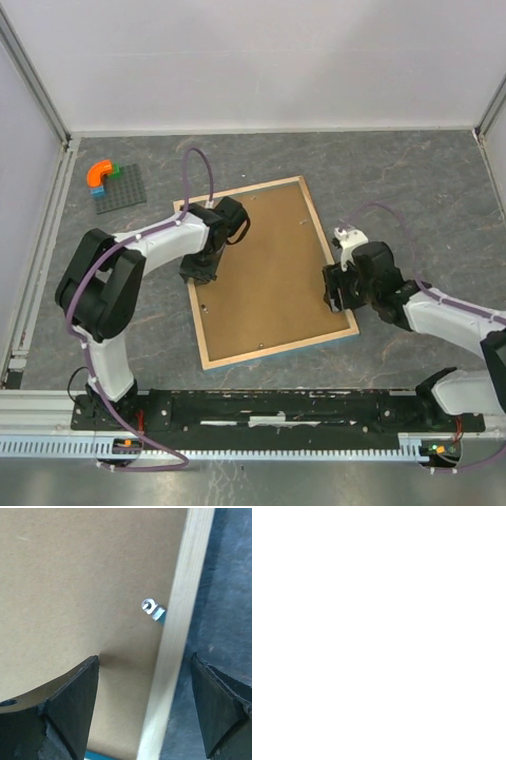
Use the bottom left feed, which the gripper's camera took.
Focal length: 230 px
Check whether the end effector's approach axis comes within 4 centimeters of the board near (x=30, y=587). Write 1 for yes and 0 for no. 0
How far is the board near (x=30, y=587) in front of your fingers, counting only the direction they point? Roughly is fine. Roughly 2 inches
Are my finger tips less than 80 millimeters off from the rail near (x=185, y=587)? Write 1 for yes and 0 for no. 1
